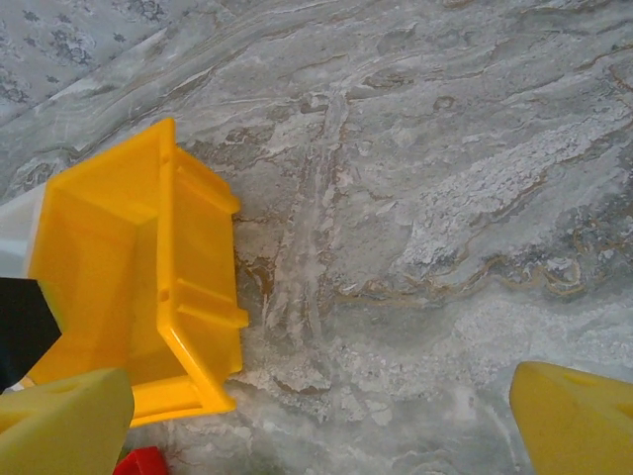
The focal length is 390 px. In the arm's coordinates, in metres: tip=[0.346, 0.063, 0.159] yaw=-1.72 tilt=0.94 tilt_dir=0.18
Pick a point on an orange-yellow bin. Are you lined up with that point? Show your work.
Orange-yellow bin: pixel (133, 267)
Going straight down, the gripper lands at: (428, 398)
Error right in the image ≈ -0.222 m
Error up in the image ≈ 0.105 m
Image right, in the arm's axes = (cos(yaw), sin(yaw)) = (cos(-1.72), sin(-1.72)) = (-0.149, -0.989)
Image up, in the arm's axes = (-sin(yaw), cos(yaw)) = (0.989, -0.149)
Move = error right × image right + error up × image up = -0.222 × (-0.149, -0.989) + 0.105 × (0.989, -0.149) = (0.137, 0.204) m
Goal = tip + move = (0.346, 0.063) + (0.137, 0.204) = (0.483, 0.267) m
Distance to move = √(0.137² + 0.204²) = 0.246 m
Lined up (within 0.02 m)? 0.246 ≥ 0.02, so no
